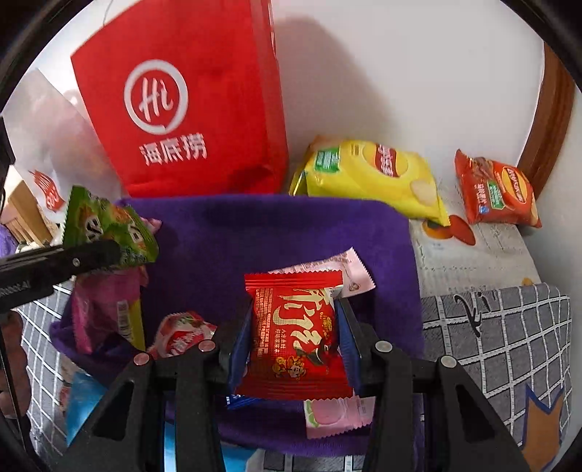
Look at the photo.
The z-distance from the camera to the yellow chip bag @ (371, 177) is 0.228 m.
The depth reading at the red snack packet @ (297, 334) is 0.095 m.
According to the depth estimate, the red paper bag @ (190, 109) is 0.163 m from the camera.
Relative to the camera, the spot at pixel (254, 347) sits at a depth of 0.094 m.
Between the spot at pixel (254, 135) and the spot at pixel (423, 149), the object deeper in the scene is the spot at pixel (423, 149).
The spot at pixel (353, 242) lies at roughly 0.203 m from the camera.
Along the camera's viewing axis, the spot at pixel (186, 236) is 0.231 m out.
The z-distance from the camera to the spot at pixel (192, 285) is 0.193 m.
